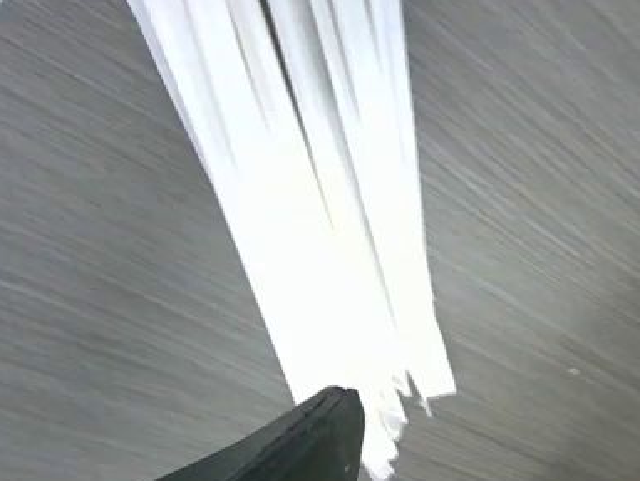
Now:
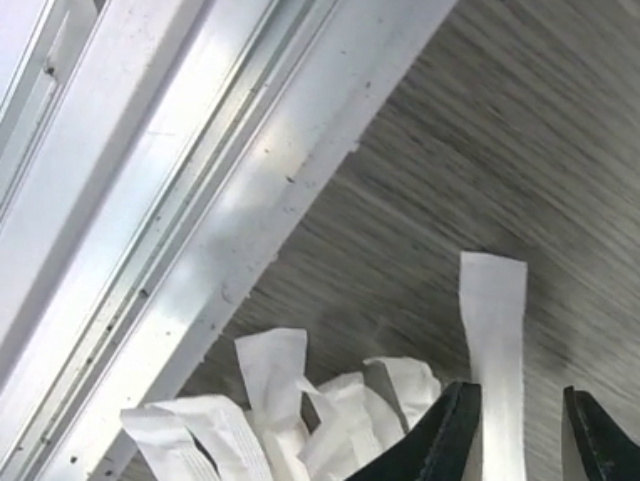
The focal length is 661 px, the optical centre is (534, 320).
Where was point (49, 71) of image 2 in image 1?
out of view
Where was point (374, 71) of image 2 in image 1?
out of view
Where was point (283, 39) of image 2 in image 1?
out of view
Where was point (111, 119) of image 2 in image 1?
out of view
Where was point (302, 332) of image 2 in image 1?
out of view
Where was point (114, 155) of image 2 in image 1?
out of view
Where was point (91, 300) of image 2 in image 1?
out of view
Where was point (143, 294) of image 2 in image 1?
out of view
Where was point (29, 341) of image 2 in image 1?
out of view
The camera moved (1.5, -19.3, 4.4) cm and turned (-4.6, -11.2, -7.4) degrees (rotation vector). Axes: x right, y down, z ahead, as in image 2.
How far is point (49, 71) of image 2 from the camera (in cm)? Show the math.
In image 1: out of view, so can't triangulate
Estimated depth ~ 11.4 cm
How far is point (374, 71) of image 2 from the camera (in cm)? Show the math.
In image 1: out of view, so can't triangulate
Estimated depth ~ 11.6 cm
